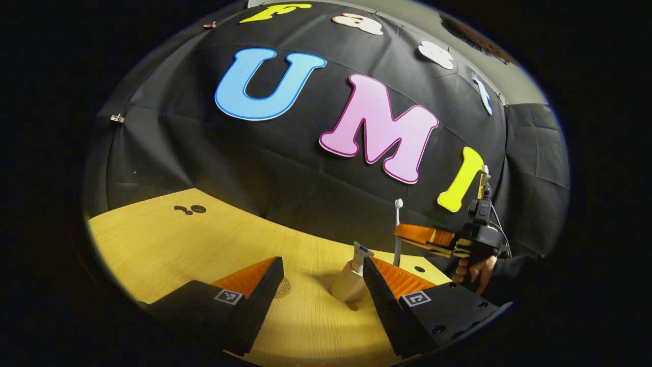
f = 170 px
point-to-point distance the surface at x=368, y=118–the coaster at pixel x=282, y=288: 527mm.
sensor-to-desktop at pixel x=204, y=244 distance: 269mm.
the black booth wall at pixel x=305, y=178 camera range: 485mm.
camera proximity the toothpaste at pixel x=360, y=255 vs the surface at x=438, y=258: The toothpaste at pixel x=360, y=255.
the surface at x=407, y=252 compared to the cup at pixel x=348, y=284, nearer: The cup at pixel x=348, y=284.
distance camera to the surface at x=305, y=241: 495mm.
estimated depth of the surface at x=367, y=78: 390mm.
distance camera to the coaster at pixel x=282, y=288: 258mm.
